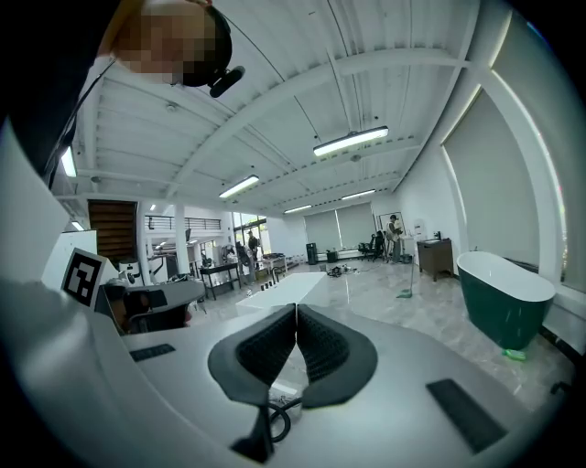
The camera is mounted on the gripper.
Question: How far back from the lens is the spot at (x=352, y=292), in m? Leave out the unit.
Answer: 2.58

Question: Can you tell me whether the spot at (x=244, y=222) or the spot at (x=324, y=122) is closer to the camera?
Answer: spot at (x=324, y=122)

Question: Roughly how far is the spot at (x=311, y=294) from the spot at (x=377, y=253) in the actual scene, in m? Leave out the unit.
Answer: 4.20

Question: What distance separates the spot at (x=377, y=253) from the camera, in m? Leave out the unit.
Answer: 4.76

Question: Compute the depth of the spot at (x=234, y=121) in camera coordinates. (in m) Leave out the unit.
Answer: 1.35

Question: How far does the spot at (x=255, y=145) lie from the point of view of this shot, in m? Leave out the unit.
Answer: 2.04

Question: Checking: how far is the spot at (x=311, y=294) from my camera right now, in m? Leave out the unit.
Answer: 1.70

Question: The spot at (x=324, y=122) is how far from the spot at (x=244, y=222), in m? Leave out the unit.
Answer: 4.27

